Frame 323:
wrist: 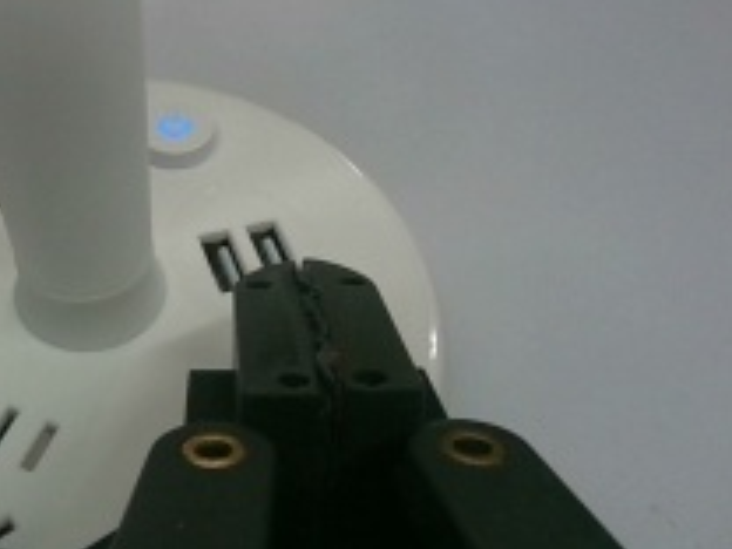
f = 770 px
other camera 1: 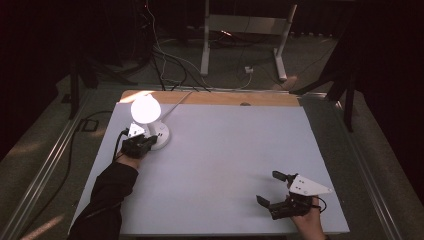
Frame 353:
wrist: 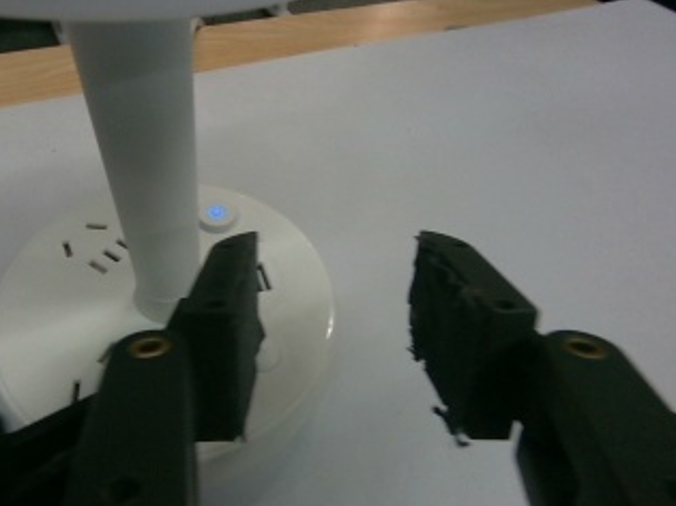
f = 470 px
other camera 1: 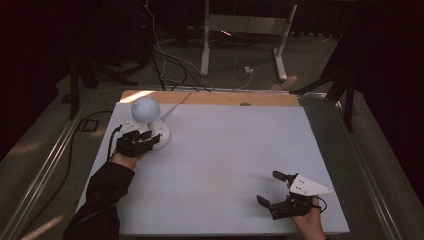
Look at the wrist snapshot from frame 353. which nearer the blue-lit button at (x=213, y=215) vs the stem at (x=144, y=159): The stem.
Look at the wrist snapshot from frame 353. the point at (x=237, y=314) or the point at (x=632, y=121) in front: The point at (x=237, y=314).
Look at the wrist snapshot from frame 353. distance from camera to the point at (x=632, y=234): 27.4 cm.
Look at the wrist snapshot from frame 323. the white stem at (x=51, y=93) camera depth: 7.8 cm.
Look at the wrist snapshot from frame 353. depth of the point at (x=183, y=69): 9.0 cm.
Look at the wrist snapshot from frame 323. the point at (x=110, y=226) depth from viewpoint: 9.9 cm.
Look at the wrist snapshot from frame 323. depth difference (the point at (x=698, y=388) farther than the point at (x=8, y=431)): 6.7 cm.
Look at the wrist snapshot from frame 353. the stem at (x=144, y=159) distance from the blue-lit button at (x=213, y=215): 8.2 cm.
